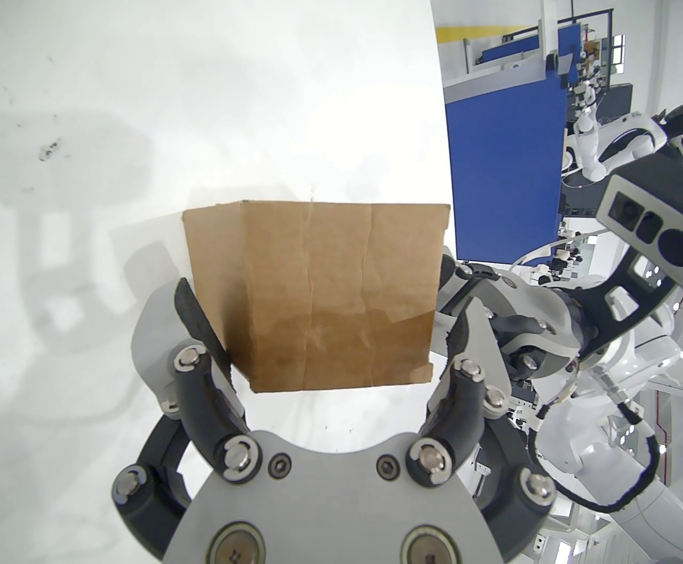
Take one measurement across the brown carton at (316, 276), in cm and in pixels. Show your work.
Physical span ≈ 8.0 cm
Endpoints: (316, 202), (316, 390)
Apparent span = 390 - 202 = 188 px
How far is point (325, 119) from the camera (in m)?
0.21
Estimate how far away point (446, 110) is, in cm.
80.0
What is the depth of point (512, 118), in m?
0.70
